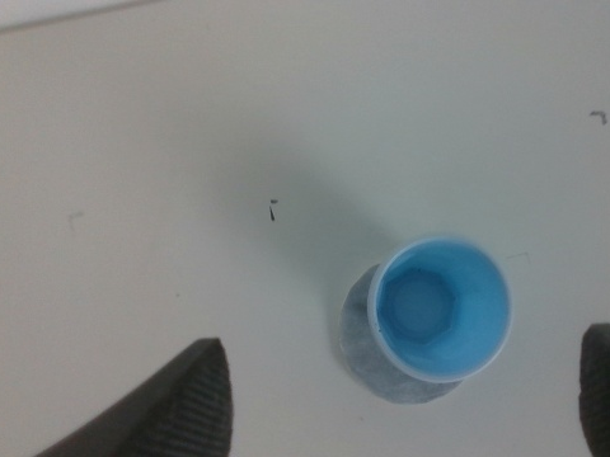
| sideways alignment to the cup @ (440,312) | 26 mm to the right |
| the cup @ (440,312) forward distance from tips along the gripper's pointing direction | 207 mm |
